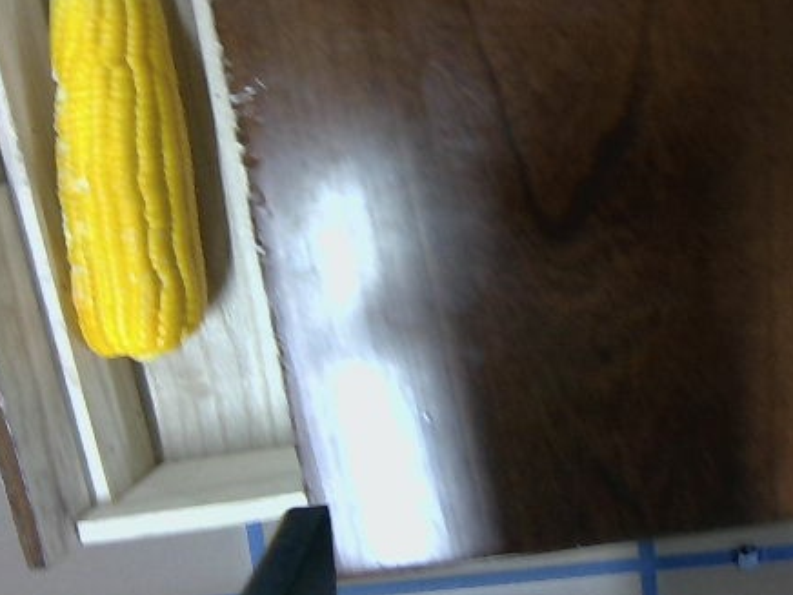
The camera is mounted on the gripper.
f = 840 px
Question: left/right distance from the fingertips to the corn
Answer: Should be 6.4 inches to the left.

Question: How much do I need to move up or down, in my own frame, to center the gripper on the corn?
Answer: Approximately 2.7 inches up.

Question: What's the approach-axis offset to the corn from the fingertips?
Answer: 6.5 inches ahead.

